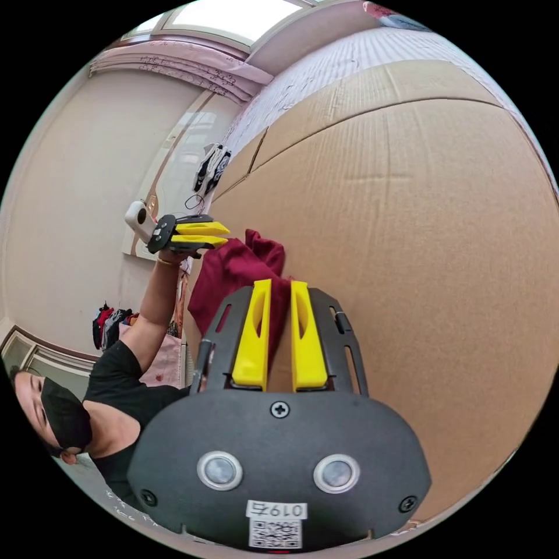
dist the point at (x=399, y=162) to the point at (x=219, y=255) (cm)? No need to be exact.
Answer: about 64 cm
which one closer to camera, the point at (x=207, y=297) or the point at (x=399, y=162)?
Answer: the point at (x=399, y=162)
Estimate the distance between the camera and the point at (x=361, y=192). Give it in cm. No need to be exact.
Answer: about 22 cm
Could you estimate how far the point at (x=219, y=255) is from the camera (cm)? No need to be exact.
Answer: about 63 cm
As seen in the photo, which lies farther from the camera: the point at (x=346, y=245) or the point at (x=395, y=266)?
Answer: the point at (x=346, y=245)
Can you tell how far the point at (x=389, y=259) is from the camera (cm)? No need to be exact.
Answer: about 18 cm
